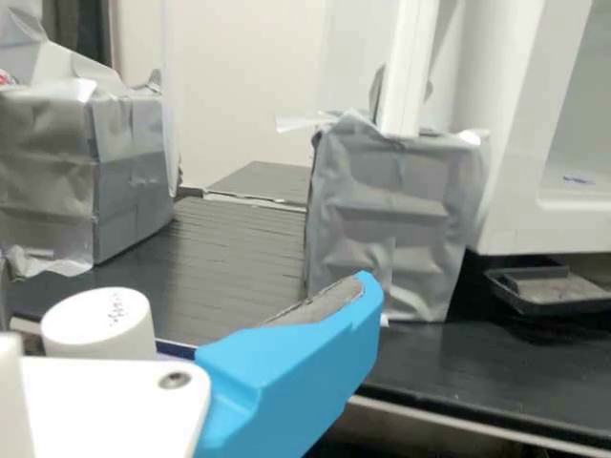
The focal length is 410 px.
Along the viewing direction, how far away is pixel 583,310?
24.2 centimeters
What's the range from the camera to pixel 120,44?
106.2 centimeters
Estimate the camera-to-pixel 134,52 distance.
106.2 centimeters
